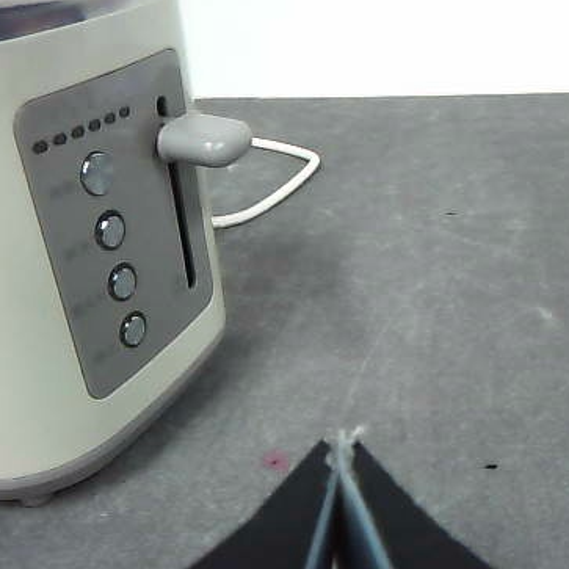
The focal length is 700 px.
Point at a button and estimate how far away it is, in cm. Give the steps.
Position in the image: (96, 174)
Edge pixels: (97, 152), (97, 195)
Span in the image = 195 − 152 = 43 px
True span ≈ 1.4 cm
Depth = focal length × true span ÷ span in the image = 700 × 1.4 ÷ 43 = 22.8 cm
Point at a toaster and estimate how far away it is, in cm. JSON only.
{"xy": [8, 242], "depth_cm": 21.4}
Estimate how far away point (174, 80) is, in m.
0.266
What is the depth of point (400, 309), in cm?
39.4
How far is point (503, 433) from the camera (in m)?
0.308
